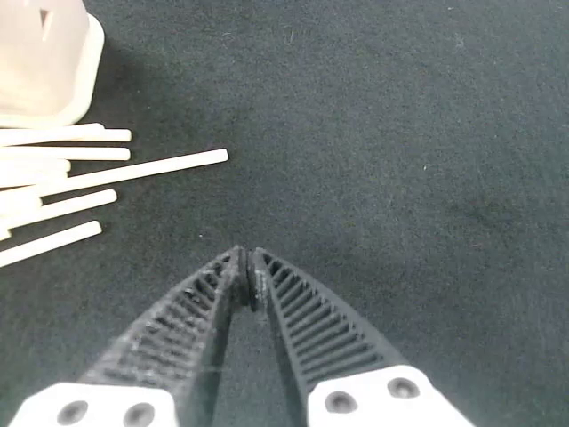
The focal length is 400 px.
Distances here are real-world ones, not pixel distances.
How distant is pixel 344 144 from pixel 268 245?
0.065 meters

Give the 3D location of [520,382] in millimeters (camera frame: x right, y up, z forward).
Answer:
(101, -73, 169)

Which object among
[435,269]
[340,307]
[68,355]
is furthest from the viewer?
[435,269]

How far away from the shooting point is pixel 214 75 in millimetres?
207

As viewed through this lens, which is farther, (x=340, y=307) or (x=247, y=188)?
(x=247, y=188)

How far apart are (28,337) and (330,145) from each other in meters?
0.152

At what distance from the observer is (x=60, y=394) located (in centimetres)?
7.6

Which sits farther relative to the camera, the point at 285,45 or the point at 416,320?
the point at 285,45

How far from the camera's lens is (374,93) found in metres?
0.214

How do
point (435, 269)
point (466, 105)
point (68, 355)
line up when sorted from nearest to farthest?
point (68, 355) < point (435, 269) < point (466, 105)

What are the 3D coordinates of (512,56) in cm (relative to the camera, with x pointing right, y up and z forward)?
(13.5, 8.8, 23.4)

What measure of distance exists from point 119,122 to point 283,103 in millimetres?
80

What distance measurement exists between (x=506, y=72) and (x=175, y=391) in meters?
0.239

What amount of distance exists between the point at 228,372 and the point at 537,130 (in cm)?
19.9

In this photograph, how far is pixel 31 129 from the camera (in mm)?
178

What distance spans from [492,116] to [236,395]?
18.8 centimetres

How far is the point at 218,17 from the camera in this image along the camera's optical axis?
221 mm

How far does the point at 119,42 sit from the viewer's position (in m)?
0.208

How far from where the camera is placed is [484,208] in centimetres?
19.7

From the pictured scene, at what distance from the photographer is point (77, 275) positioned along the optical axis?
165 mm

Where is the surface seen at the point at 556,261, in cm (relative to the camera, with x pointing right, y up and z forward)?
(13.0, -2.5, 19.1)

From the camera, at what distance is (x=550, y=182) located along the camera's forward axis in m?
0.206

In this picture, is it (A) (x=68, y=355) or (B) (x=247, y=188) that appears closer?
(A) (x=68, y=355)
